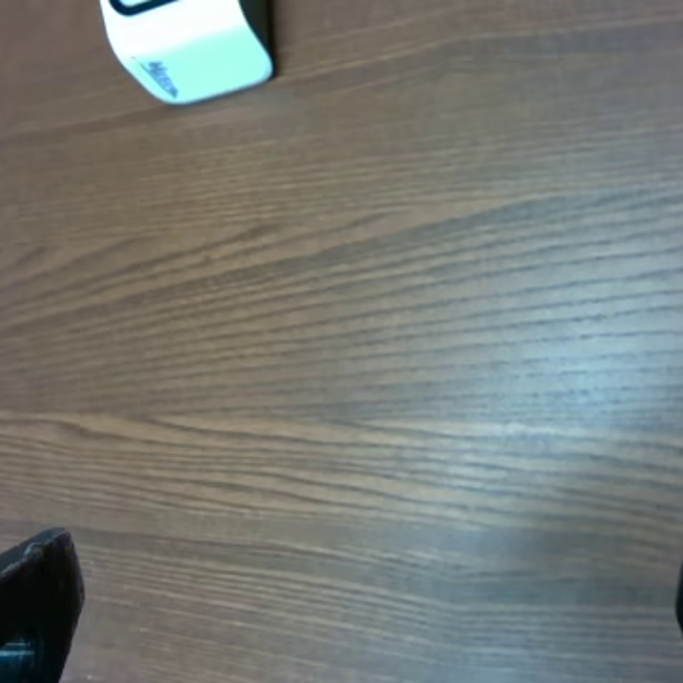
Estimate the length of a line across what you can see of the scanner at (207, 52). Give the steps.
Actual size: about 9.5 cm
Edge pixels: (114, 52), (272, 52)
Size in the image = 272 - 114 = 158 px
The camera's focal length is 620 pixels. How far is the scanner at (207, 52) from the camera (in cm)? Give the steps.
Depth = focal length * actual size / size in the image = 620 * 9.5 / 158 = 37.3 cm
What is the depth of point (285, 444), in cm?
35.8
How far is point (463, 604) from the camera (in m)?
0.313
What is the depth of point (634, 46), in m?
0.327
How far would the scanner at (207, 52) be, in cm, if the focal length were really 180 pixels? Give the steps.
Depth = focal length * actual size / size in the image = 180 * 9.5 / 158 = 10.8 cm
